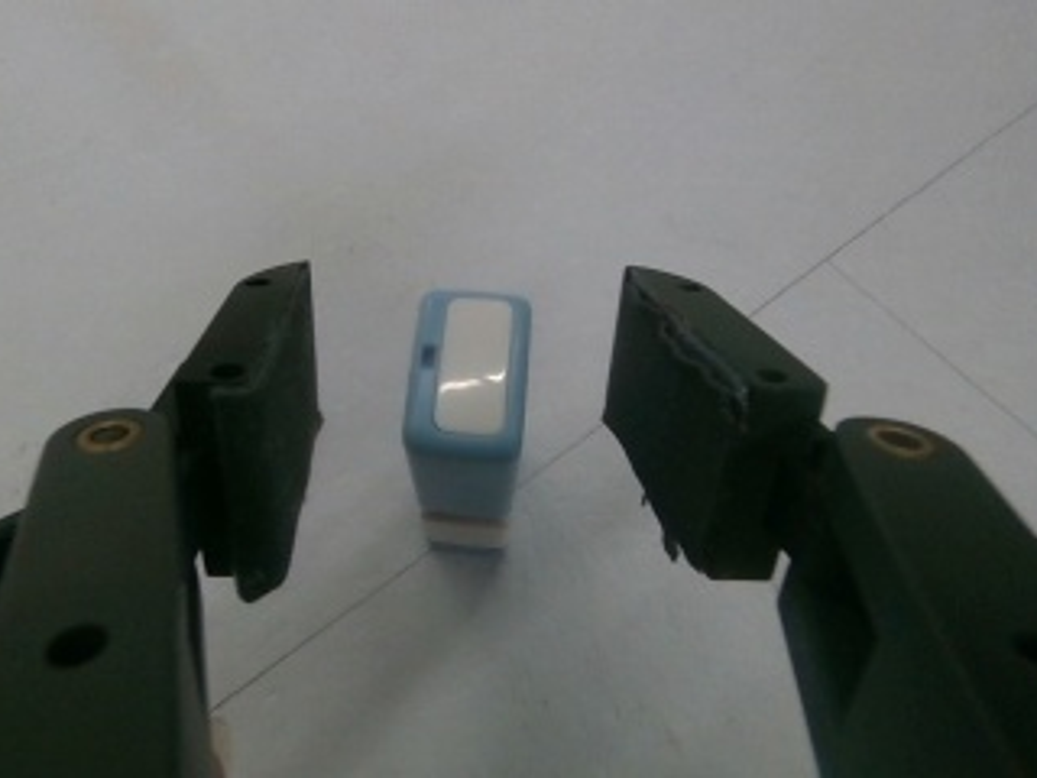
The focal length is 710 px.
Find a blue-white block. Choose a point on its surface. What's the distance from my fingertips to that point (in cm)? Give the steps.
Where the fingertips would meet: pixel (449, 358), depth: about 10.8 cm
Blue-white block: pixel (468, 374), depth: about 8.3 cm
Ahead = object depth - fingertip depth = 8.3 - 10.8 = -2.5 cm
Right of the fingertips: about 0.1 cm
Down from the fingertips: about 0.3 cm
Straight-line distance = sqrt(ahead^2 + right^2 + down^2) = sqrt((-2.5)^2 + 0.1^2 + 0.3^2) = 2.5 cm
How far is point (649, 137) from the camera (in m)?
0.169
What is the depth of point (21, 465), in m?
0.146
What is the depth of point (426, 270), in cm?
15.9
